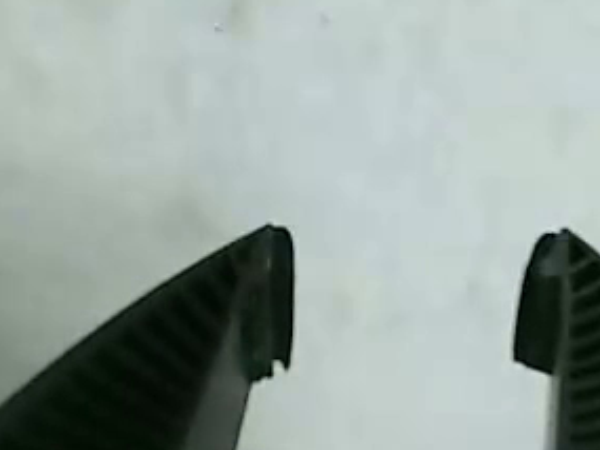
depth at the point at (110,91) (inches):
9
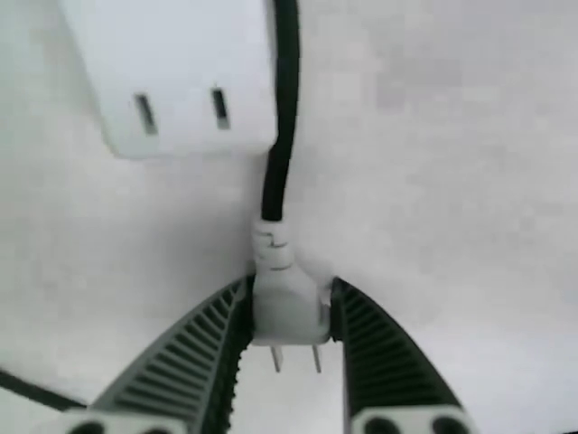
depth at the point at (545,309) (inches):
6
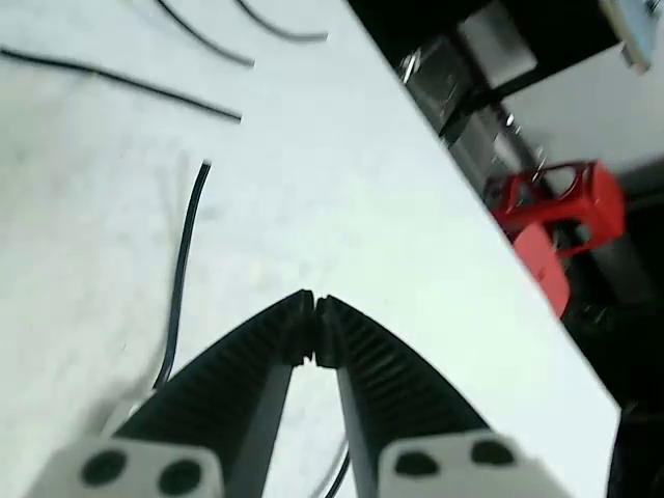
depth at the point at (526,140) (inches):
85
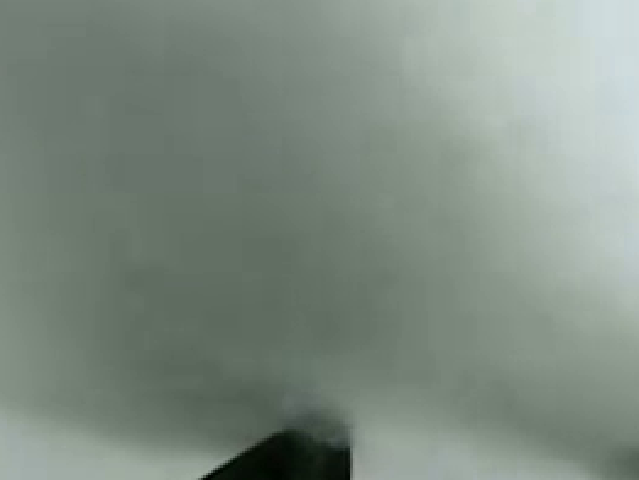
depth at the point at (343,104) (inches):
4
